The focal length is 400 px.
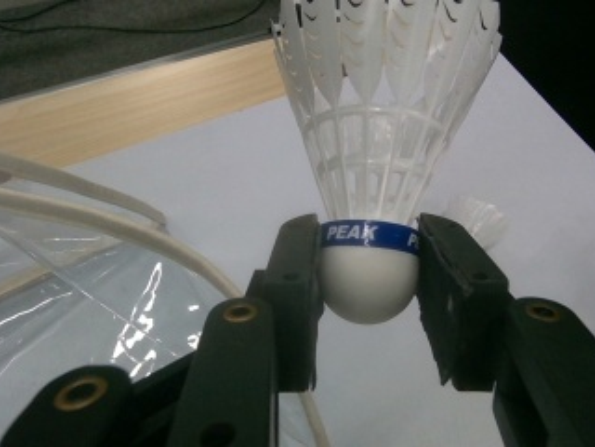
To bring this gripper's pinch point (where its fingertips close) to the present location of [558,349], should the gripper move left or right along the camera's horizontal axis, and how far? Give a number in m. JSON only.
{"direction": "right", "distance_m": 0.021}

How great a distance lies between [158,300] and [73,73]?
117.1cm

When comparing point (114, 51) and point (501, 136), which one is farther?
point (114, 51)

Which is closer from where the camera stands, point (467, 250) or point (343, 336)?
point (467, 250)

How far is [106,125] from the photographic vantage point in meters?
0.408

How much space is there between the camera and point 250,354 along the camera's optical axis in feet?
0.200

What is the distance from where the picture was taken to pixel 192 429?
4.9 centimetres

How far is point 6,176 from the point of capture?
0.667 ft

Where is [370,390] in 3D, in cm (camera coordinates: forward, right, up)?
(32.3, 6.0, -13.5)

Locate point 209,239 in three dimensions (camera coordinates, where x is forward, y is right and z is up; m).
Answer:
(0.355, -0.076, -0.014)

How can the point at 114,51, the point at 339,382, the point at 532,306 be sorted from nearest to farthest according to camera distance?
the point at 532,306, the point at 339,382, the point at 114,51

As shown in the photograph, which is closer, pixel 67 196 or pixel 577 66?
pixel 67 196

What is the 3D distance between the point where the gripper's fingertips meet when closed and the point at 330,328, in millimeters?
243

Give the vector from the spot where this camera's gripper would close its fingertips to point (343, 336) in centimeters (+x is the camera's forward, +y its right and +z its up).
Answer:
(22.7, 2.0, -8.9)

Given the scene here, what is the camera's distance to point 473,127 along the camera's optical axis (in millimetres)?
485

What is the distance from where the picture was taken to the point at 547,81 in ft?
2.585

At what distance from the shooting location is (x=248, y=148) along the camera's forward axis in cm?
40.4

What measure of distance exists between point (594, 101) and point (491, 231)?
0.559m

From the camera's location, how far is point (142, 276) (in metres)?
0.330

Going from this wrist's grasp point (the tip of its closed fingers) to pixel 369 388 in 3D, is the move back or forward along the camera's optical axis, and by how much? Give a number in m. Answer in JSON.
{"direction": "forward", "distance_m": 0.212}

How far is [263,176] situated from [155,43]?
3.836 ft

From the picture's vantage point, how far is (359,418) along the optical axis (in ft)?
1.023

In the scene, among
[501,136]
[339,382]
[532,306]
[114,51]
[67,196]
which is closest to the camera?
[532,306]

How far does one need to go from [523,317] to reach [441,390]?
1.008 feet

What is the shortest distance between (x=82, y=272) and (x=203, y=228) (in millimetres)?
97

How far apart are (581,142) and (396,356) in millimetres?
411

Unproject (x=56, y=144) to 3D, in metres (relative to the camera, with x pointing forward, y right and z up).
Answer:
(0.387, -0.222, 0.073)
